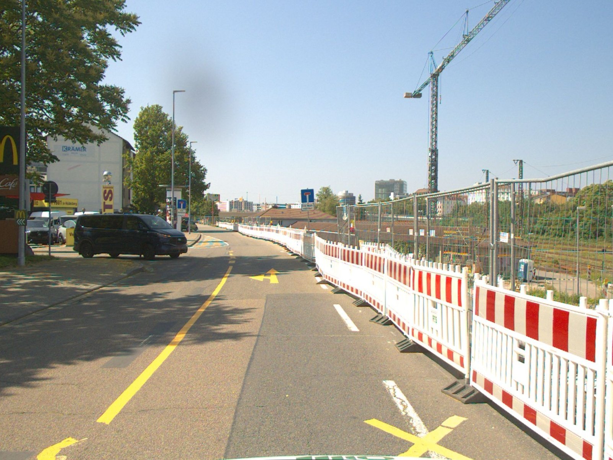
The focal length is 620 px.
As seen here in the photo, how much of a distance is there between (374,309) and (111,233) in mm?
18920

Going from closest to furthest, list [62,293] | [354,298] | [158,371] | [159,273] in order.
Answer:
[158,371]
[354,298]
[62,293]
[159,273]

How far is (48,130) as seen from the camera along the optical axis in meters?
23.1

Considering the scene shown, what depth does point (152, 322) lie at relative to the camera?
33.4 feet

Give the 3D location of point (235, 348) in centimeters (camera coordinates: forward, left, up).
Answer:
(779, 89, -142)

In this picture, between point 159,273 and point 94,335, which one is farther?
point 159,273

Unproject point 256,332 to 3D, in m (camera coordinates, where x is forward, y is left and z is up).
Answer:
(8.93, 0.72, -1.41)

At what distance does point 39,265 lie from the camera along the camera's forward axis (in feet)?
69.3

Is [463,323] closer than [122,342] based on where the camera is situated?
Yes

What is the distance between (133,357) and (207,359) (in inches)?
37.3

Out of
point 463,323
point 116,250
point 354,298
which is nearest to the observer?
point 463,323

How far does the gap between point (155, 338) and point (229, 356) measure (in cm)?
175

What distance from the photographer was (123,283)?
17572 millimetres

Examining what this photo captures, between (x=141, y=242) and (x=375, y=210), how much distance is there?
15.7 metres

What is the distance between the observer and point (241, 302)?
1275cm

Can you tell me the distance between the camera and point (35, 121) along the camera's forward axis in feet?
78.2

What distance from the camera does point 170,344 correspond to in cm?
819

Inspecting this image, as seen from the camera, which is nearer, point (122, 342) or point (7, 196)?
point (122, 342)

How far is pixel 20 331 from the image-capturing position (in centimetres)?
955

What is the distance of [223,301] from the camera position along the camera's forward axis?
507 inches

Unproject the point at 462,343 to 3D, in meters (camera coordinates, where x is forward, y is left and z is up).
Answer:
(5.97, -1.51, -1.05)

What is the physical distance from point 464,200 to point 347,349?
7.83ft

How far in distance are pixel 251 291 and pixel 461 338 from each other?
9.19 metres
